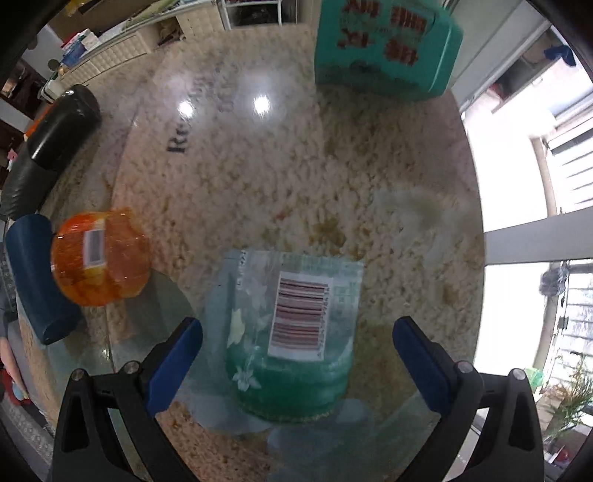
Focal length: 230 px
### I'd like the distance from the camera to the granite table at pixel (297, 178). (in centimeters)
14.8 cm

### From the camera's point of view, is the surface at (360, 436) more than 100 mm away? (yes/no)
Yes

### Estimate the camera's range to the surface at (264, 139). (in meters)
0.150 m

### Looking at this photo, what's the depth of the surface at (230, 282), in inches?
5.7 in

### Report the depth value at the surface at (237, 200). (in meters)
0.147 m

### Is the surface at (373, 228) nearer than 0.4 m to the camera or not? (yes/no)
Yes

